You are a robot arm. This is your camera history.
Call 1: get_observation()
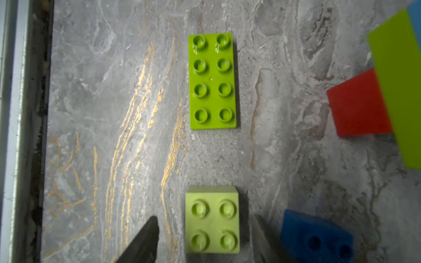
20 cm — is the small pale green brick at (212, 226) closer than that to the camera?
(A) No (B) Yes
B

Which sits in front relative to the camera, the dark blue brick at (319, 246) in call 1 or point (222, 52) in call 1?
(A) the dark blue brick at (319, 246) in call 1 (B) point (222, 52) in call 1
A

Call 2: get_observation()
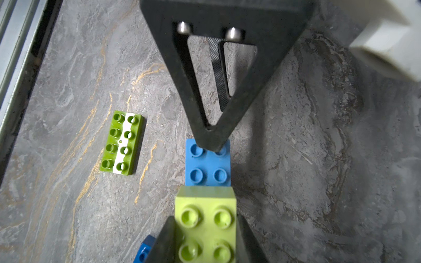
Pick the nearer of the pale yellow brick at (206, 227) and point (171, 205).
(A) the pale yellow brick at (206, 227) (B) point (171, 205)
A

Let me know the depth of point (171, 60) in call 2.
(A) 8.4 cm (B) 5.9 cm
A

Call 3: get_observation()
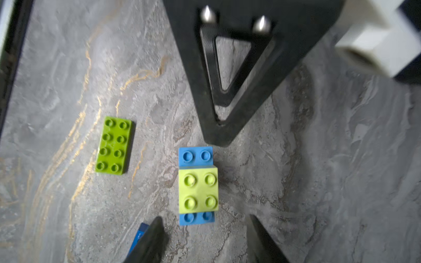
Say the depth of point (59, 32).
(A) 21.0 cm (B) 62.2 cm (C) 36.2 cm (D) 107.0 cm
A

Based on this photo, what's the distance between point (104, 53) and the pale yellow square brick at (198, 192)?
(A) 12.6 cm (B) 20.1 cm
B

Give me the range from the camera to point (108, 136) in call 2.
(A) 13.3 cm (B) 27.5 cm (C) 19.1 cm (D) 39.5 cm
C

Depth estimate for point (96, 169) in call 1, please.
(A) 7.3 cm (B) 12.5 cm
B

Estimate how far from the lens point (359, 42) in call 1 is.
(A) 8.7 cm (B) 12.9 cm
B

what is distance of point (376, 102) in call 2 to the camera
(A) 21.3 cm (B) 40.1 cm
A

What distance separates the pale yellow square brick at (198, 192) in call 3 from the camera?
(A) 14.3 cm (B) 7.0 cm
A

